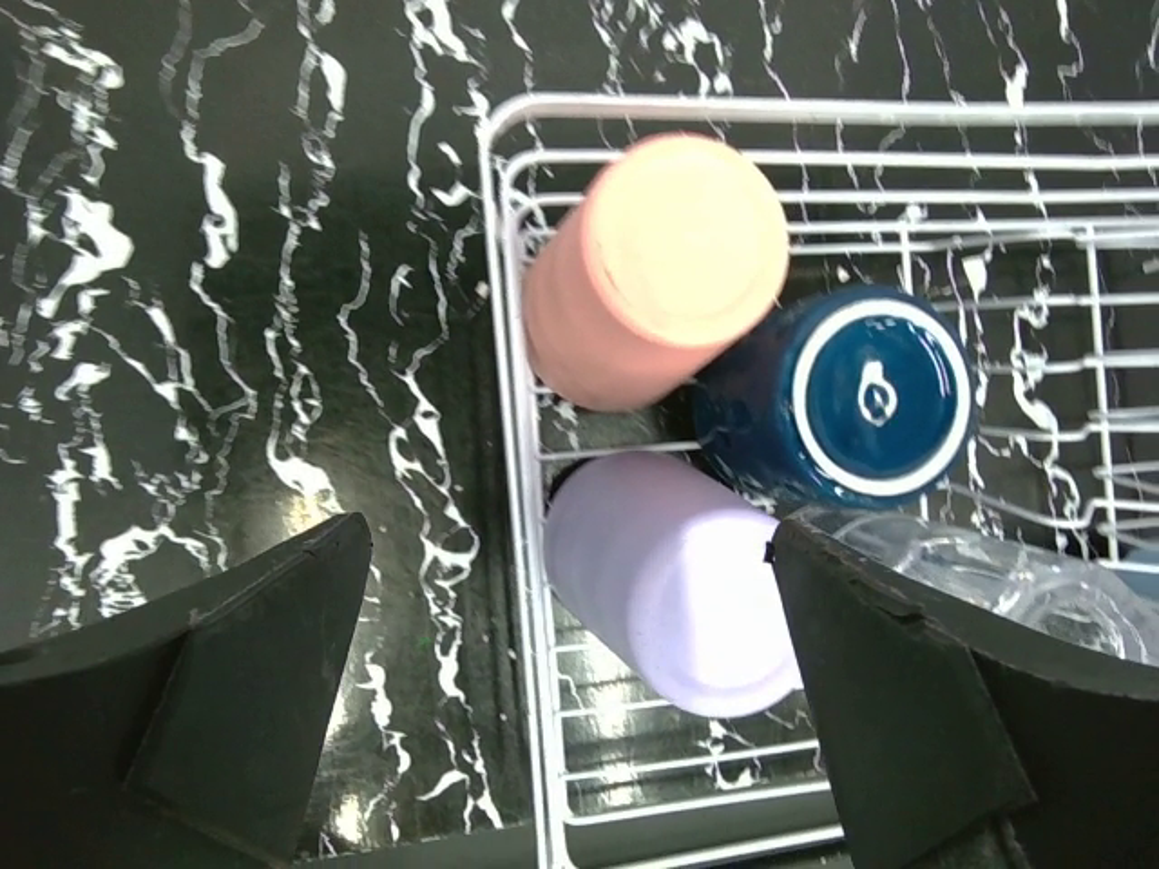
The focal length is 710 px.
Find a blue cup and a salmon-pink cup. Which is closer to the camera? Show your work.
Blue cup: pixel (842, 402), depth ≈ 25.1 cm
Salmon-pink cup: pixel (665, 263), depth ≈ 19.5 cm
Depths: 19.5 < 25.1
Closer to the camera: salmon-pink cup
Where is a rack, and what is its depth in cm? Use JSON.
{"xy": [1016, 216], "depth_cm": 39.0}
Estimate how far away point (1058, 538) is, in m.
0.387
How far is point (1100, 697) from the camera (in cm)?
6.0
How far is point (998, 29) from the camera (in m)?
0.394
